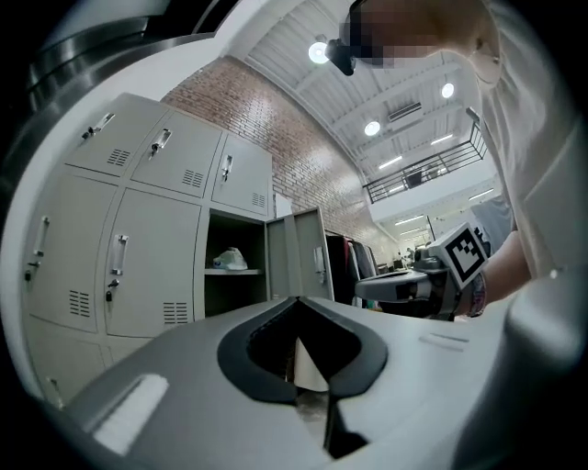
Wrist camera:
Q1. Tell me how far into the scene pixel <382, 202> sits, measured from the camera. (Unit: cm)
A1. 393 cm.

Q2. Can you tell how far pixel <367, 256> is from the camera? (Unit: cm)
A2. 143 cm.

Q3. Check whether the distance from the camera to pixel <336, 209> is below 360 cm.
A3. Yes.

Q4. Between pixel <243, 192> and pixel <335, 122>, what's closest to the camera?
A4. Pixel <243, 192>.

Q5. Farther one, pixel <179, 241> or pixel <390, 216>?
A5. Pixel <390, 216>.

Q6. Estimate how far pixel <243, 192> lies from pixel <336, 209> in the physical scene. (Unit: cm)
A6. 201 cm.

